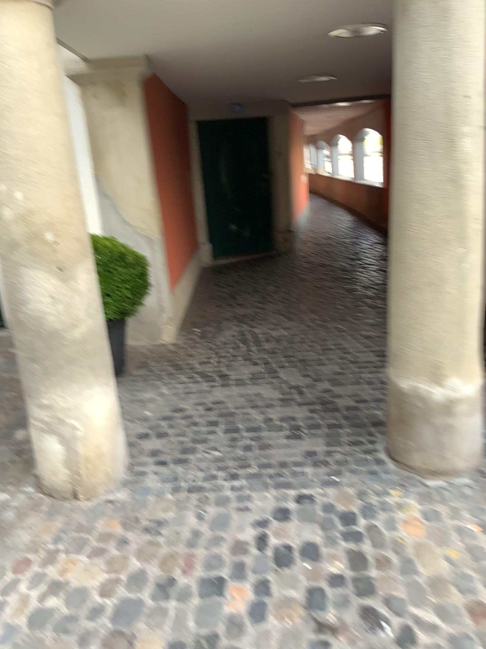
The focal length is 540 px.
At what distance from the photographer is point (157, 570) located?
6.65 ft

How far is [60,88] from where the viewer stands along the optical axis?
214 centimetres

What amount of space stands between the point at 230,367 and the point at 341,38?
7.90 ft

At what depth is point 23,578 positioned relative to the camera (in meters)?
2.04

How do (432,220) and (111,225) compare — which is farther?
(111,225)

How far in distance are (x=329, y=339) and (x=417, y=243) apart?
2.11 meters

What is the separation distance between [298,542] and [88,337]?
4.02ft

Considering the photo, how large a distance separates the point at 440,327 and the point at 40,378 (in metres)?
1.73

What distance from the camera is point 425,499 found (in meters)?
2.30

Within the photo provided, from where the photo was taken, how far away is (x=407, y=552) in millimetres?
2020

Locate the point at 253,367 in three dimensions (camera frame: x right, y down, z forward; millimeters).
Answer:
(65, 319, 3828)

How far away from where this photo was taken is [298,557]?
2037 millimetres

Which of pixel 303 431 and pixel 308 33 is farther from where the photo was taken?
pixel 308 33

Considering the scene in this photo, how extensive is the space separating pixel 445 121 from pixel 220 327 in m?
2.97

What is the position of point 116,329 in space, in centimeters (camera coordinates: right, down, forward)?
(-86, 5, 366)

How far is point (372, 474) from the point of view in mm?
2500

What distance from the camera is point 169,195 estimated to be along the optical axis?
15.4 feet

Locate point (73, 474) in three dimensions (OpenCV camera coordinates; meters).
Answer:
(-0.78, 0.69, 2.48)

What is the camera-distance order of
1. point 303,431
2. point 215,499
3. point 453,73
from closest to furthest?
1. point 453,73
2. point 215,499
3. point 303,431

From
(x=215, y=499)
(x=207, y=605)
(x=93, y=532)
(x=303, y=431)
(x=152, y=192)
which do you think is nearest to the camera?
(x=207, y=605)

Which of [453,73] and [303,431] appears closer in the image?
[453,73]

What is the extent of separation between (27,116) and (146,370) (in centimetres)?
215

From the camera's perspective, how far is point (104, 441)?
2.50 meters
